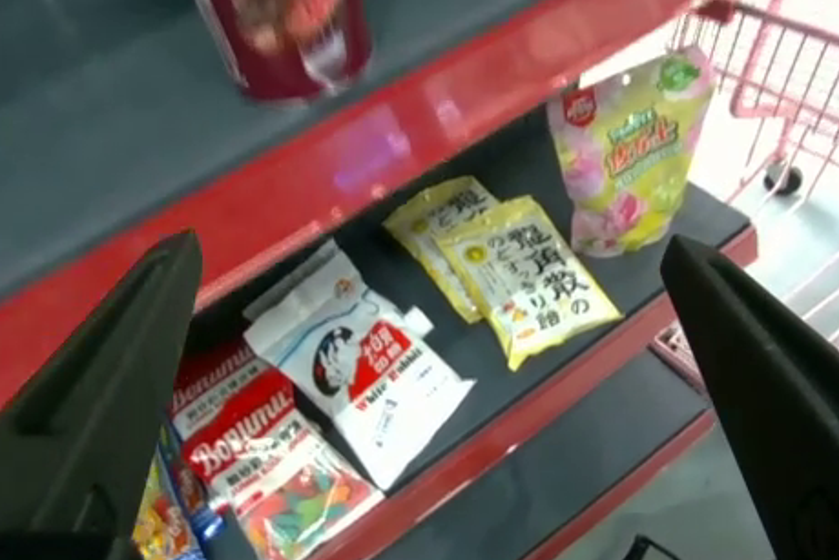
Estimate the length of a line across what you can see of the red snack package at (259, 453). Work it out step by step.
Physical size ≈ 16.4 cm
Opposite edges: (222, 405), (326, 540)
Size in the image = √((326 − 222)² + (540 − 405)²) = 170 px
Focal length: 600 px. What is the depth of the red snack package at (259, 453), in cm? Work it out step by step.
Depth = focal length × physical size / size in the image = 600 × 16.4 / 170 = 57.9 cm
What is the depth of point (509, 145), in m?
0.802
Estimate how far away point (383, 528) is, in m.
0.574
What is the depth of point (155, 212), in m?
0.235
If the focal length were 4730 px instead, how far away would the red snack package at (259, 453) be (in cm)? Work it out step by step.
Depth = focal length × physical size / size in the image = 4730 × 16.4 / 170 = 456.3 cm
